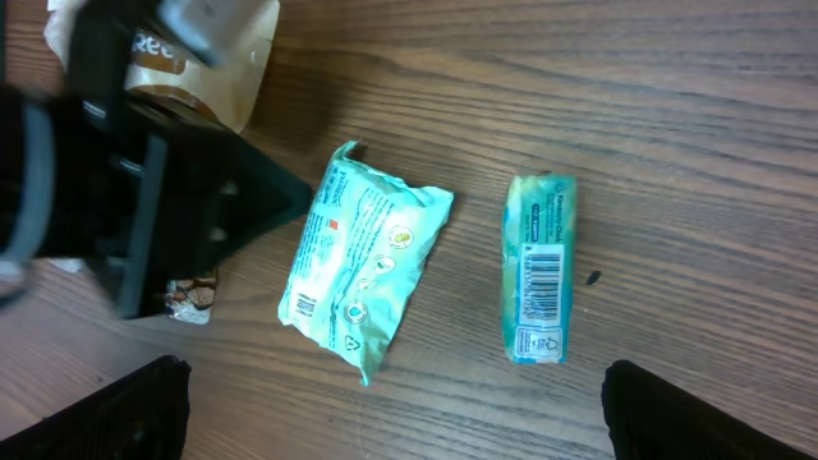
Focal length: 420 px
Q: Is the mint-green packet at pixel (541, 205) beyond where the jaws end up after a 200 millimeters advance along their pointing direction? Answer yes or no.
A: No.
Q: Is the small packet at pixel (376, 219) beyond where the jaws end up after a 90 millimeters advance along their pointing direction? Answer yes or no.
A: Yes.
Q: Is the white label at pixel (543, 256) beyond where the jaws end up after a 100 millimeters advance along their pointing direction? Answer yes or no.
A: No.
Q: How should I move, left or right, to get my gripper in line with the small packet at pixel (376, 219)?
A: Left.
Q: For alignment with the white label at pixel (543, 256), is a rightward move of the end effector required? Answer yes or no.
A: Yes.
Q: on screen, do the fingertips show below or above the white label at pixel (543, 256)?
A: Below.
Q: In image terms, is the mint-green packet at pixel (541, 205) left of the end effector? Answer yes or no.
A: No.
